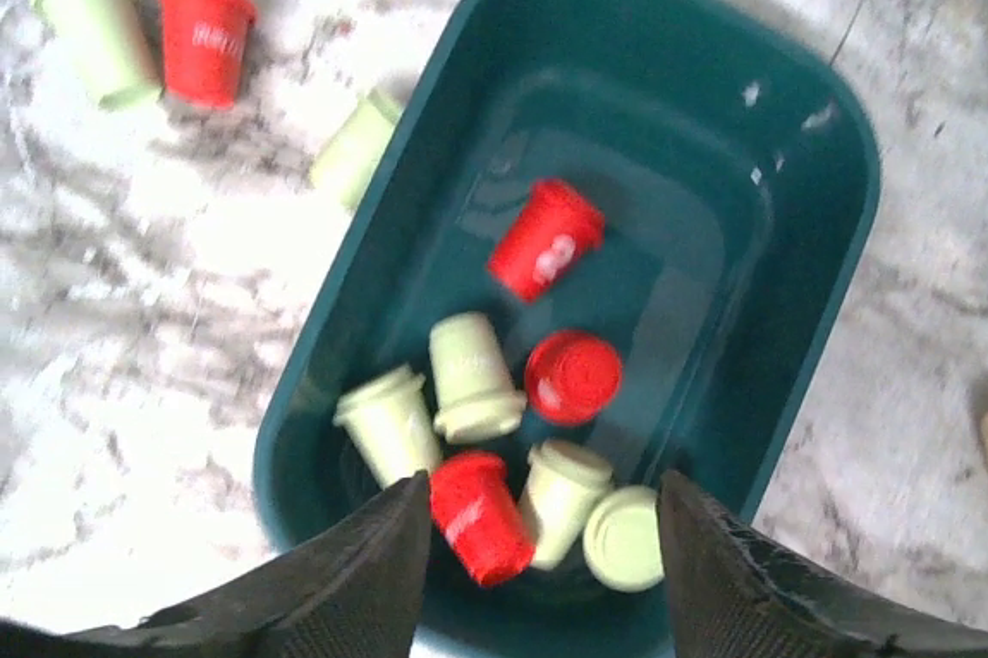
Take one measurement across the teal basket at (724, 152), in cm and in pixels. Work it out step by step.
Physical size ≈ 16.4 cm
Edges: (356, 214), (799, 401)
Size in the image = √((799 - 356)² + (401 - 214)²) = 481 px
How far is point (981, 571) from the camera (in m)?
0.32
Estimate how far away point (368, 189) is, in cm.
22.1
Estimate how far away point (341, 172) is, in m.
0.26
